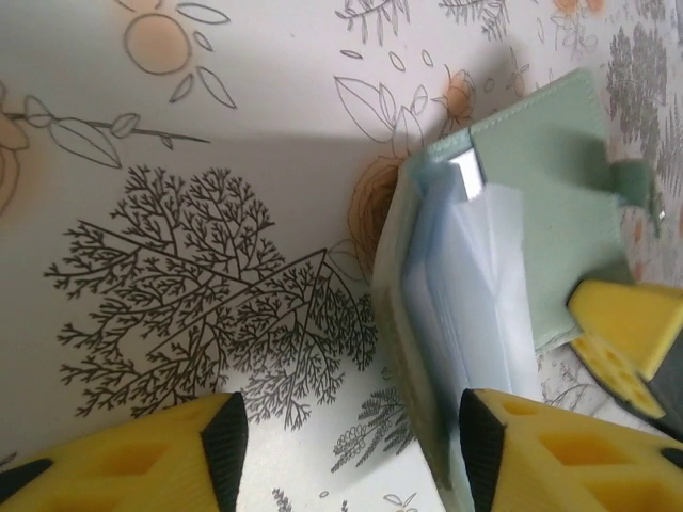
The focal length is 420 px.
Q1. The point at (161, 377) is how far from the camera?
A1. 86 mm

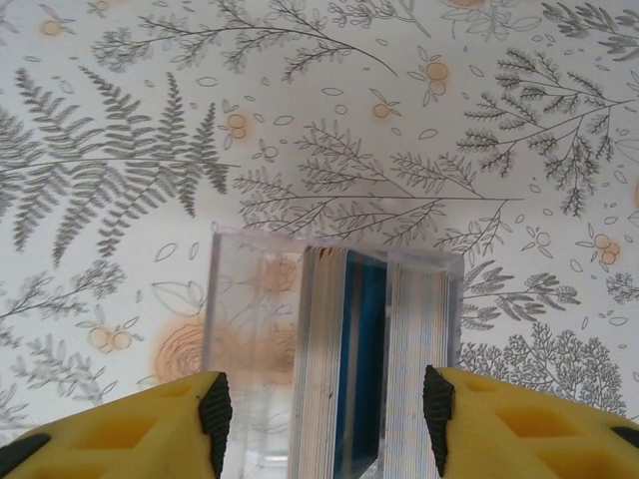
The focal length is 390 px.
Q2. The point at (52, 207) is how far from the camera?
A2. 188 mm

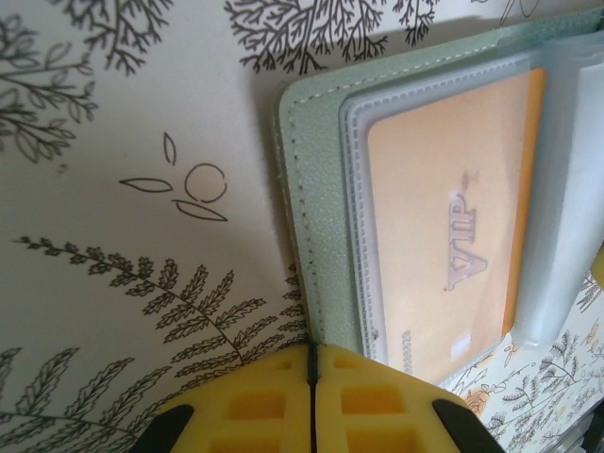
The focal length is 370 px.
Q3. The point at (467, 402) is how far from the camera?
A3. 160 mm

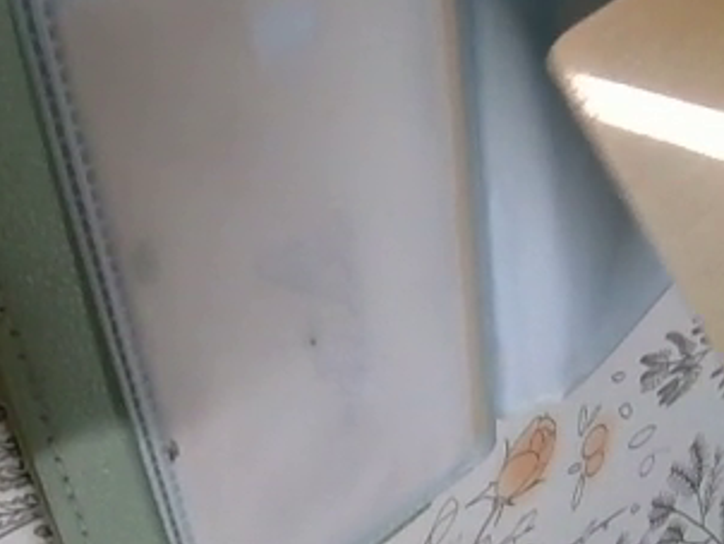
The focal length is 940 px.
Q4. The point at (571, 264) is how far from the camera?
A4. 160 mm

